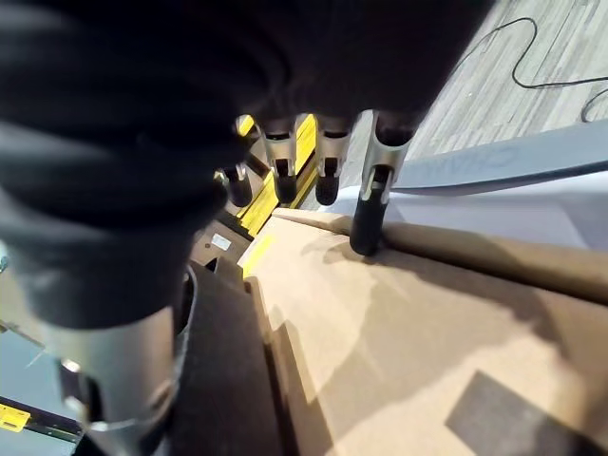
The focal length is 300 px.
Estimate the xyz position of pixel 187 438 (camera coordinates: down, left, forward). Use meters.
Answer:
(0.080, 0.042, 0.121)

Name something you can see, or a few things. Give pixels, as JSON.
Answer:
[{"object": "carton", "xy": [399, 332]}]

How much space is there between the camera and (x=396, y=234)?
164mm

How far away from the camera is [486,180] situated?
0.212 metres

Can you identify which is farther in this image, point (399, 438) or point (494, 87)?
point (494, 87)

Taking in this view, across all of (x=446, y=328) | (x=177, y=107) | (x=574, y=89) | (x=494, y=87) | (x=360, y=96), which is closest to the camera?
(x=177, y=107)

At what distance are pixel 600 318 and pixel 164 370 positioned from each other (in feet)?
0.398

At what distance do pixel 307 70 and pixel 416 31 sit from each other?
32 millimetres

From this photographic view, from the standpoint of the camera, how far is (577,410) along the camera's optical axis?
2.54 inches

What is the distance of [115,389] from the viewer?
0.292 feet

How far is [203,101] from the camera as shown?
0.073m

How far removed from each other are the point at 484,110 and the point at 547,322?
1208 millimetres

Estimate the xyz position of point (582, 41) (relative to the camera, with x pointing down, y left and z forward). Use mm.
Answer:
(-583, -847, 834)

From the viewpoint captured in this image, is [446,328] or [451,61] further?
[446,328]

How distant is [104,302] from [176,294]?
0.077 feet

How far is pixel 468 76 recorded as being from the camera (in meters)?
1.216

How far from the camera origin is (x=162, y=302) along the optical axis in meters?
0.083

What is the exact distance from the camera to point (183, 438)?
0.395 ft
